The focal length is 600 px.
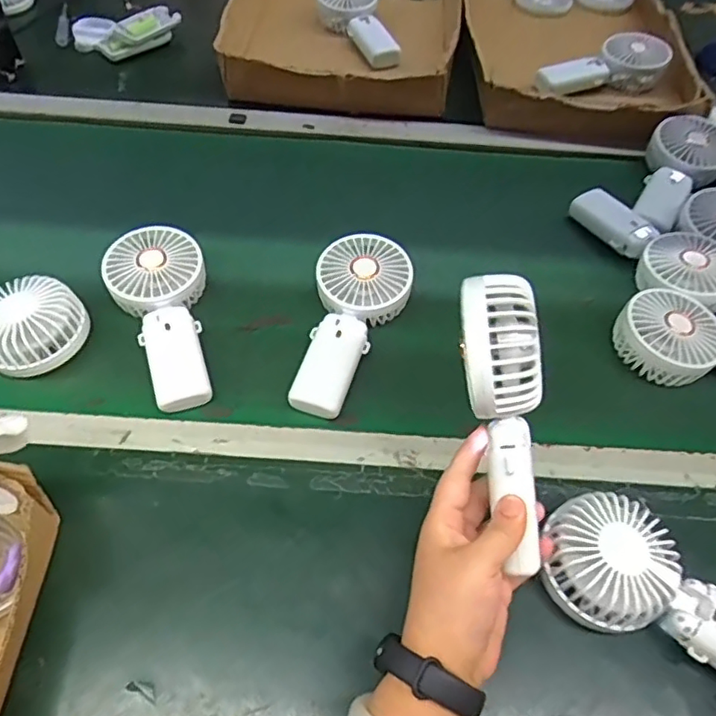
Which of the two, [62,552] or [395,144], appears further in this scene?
[395,144]

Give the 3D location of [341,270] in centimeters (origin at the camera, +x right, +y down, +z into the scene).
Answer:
(-1.5, -8.0, 54.7)

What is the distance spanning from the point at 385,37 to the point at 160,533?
0.682 metres

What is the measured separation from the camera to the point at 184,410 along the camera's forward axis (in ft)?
1.613

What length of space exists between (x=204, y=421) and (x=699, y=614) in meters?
0.386

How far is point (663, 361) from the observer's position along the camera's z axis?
509 mm

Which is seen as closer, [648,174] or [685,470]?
[685,470]

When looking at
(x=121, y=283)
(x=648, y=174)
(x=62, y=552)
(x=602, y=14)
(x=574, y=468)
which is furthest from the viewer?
(x=602, y=14)

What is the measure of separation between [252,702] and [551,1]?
977 mm

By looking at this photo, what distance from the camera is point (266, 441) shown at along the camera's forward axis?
47.9 cm

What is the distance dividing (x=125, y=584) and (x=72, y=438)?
0.425 ft

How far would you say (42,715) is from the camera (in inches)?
14.47

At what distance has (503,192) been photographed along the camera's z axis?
0.670 metres

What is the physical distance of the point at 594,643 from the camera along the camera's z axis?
40.5cm

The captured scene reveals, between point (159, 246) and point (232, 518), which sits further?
point (159, 246)

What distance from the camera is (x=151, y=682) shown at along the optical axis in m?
0.377

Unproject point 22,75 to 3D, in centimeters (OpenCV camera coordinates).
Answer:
(-42.8, -35.9, 75.9)

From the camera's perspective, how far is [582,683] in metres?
0.391

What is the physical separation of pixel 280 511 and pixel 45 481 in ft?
0.577

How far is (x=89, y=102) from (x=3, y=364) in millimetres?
388

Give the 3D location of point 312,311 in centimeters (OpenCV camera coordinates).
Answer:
(-4.2, -4.4, 56.0)

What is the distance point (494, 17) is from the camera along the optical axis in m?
0.923

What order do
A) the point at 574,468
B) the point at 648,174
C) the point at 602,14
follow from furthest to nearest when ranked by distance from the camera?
the point at 602,14 → the point at 648,174 → the point at 574,468
